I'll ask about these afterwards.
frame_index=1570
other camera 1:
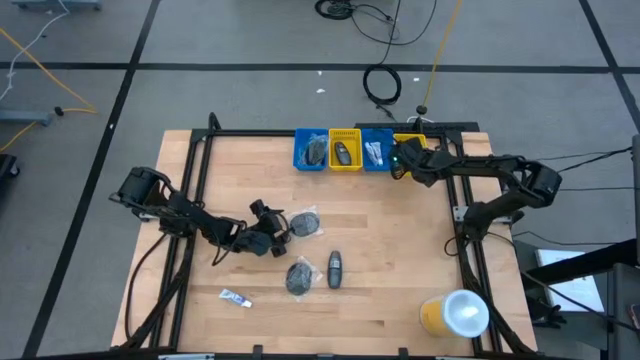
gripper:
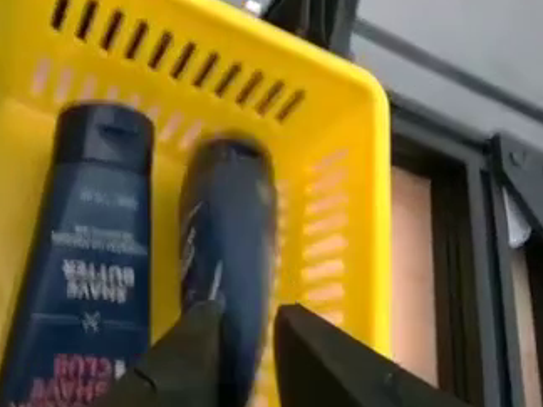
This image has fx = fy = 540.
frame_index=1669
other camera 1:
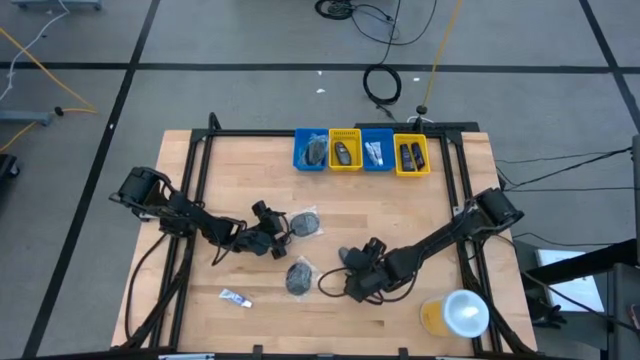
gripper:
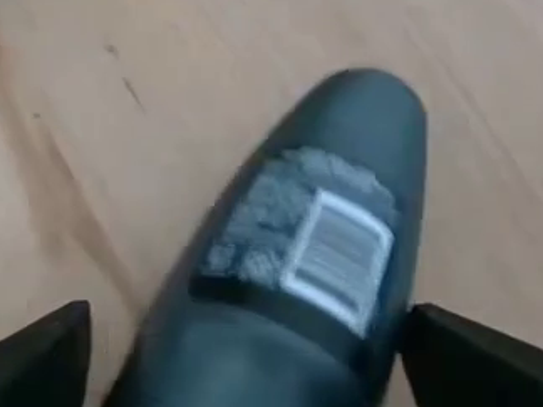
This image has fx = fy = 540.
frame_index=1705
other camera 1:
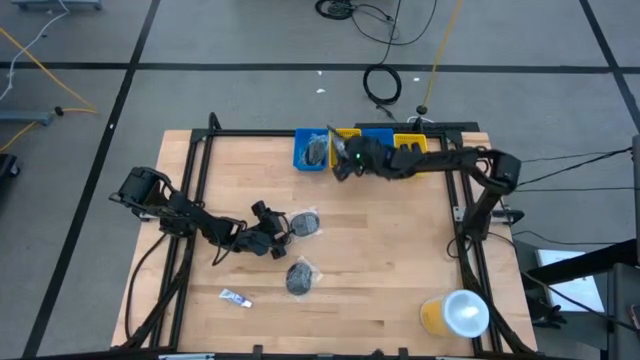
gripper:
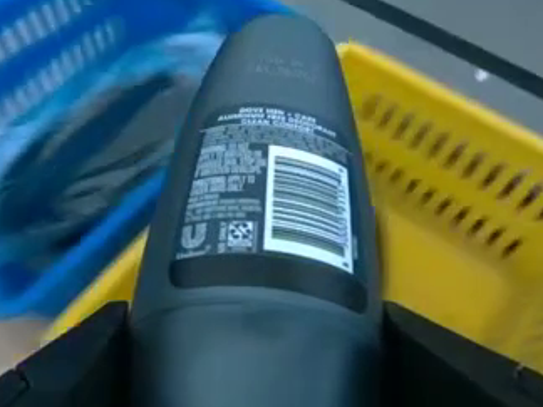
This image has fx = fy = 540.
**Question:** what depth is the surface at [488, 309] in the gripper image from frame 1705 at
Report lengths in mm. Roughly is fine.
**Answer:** 205mm

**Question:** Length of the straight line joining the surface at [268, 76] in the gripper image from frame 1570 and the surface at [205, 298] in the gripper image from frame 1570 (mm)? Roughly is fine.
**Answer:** 77mm

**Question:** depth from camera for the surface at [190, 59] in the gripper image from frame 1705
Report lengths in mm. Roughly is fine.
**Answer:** 186mm

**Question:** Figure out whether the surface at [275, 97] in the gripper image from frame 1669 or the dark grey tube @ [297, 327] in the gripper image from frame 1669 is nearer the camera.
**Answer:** the dark grey tube @ [297, 327] in the gripper image from frame 1669

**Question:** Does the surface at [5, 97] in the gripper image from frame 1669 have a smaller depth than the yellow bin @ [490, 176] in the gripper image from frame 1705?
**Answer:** yes

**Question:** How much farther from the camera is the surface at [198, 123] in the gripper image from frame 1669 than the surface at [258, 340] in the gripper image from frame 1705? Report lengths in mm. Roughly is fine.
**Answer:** 45mm

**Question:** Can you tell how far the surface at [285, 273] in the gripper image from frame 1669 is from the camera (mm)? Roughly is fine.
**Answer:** 90mm

